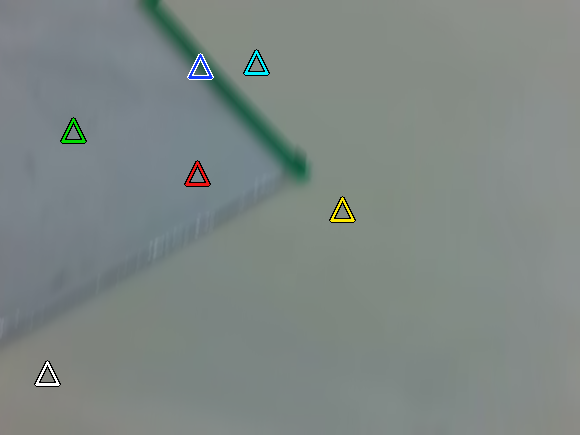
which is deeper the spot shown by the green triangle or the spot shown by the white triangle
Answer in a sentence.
The spot shown by the green triangle is the more distant one.
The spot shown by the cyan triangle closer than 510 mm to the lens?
No
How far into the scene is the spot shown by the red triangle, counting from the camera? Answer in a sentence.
Its depth is about 580 mm.
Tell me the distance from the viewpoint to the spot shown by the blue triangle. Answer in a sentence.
It's 633 mm away.
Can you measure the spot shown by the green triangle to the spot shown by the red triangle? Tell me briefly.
Just about 91 mm.
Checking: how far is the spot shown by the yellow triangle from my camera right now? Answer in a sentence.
I'd estimate 575 mm.
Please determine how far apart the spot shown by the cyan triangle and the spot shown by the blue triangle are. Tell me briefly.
About 42 mm, straight-line.
